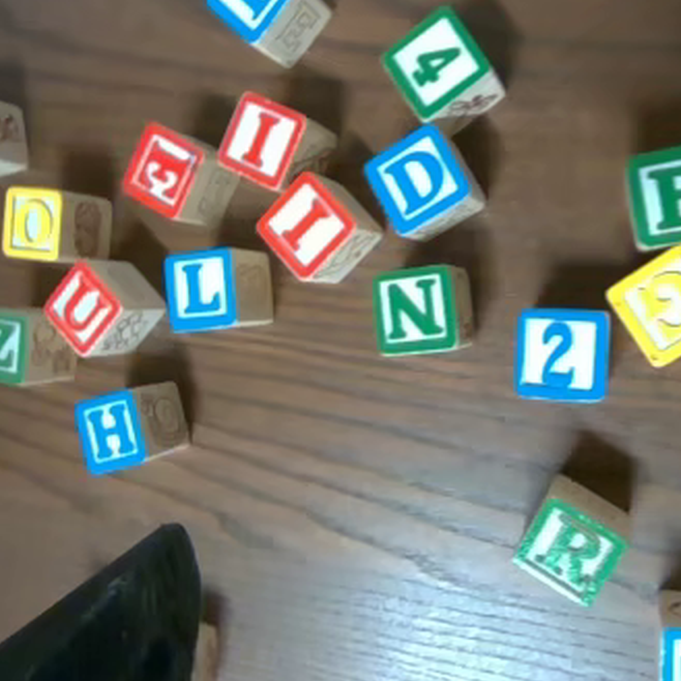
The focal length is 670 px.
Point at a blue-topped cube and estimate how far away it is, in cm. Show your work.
Position in the image: (559, 334)
Edges: (563, 309), (563, 400)
Span in the image = 400 - 309 = 91 px
Real span ~ 3.0 cm
Depth = focal length * real span / span in the image = 670 * 3.0 / 91 = 22.1 cm
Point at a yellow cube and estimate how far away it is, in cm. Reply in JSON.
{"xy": [671, 305], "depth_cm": 21.5}
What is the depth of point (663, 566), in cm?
24.6
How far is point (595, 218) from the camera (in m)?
0.250
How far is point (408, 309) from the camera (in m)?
0.238
